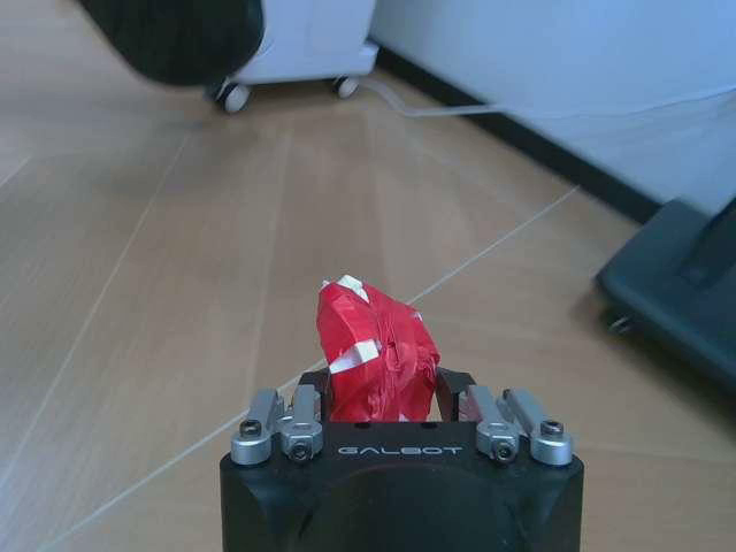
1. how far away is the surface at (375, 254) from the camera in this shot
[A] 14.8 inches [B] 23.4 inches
B
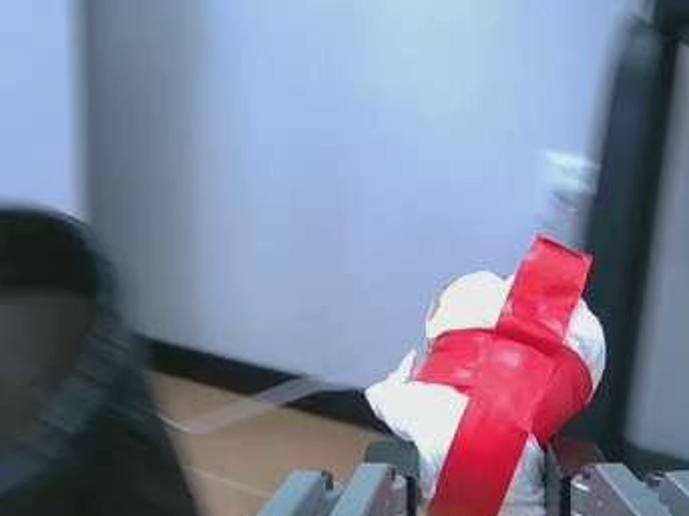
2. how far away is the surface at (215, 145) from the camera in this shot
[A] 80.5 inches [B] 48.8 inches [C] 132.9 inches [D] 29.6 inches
B
